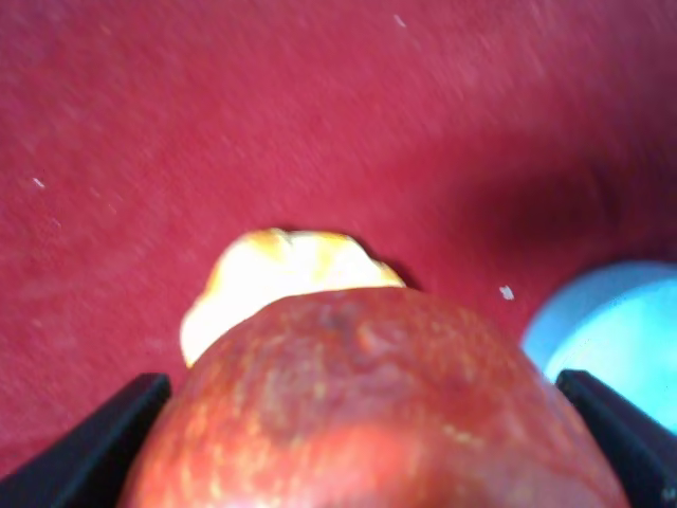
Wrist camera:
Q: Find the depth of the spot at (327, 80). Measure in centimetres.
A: I'd estimate 28.5 cm.
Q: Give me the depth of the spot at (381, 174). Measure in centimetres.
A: Looks like 29.6 cm.
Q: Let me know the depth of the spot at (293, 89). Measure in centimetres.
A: Looks like 28.5 cm.
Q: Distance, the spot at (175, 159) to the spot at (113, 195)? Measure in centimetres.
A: Close to 3.3 cm.
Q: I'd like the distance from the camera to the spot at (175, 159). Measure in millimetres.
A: 290 mm, roughly.
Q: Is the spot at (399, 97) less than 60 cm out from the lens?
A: yes
